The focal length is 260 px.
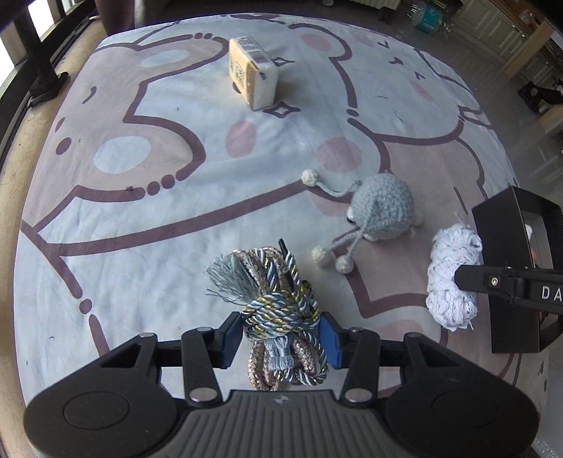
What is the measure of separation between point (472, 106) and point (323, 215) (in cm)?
42.5

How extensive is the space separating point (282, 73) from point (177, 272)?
0.828ft

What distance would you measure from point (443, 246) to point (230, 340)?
179mm

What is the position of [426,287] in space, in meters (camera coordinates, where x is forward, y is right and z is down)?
(0.216, 0.133, 0.026)

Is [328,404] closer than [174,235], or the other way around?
[328,404]

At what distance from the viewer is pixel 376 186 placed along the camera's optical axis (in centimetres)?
17.6

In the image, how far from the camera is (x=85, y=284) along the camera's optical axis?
0.174 meters

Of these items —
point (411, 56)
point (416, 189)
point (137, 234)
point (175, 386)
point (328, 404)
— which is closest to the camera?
point (328, 404)

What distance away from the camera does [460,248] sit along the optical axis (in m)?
0.177

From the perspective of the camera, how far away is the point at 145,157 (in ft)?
0.674

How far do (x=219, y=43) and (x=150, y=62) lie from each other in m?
0.096

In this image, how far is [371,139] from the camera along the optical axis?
24.7 centimetres

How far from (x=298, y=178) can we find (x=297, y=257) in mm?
69

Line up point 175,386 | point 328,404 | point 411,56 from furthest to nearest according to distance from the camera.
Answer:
point 411,56 > point 175,386 > point 328,404

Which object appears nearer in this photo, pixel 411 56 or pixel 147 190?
pixel 147 190

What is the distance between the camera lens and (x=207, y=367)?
0.246ft

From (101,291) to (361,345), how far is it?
0.194 m

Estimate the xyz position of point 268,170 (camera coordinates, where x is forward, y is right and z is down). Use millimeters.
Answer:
(216, -11, -75)

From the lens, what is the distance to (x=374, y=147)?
9.64 inches

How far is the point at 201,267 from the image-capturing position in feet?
0.626

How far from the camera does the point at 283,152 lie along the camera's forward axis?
224 millimetres

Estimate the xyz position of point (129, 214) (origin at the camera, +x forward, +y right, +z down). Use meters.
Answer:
(0.192, -0.127, -0.037)

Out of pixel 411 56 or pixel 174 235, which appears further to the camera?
pixel 411 56
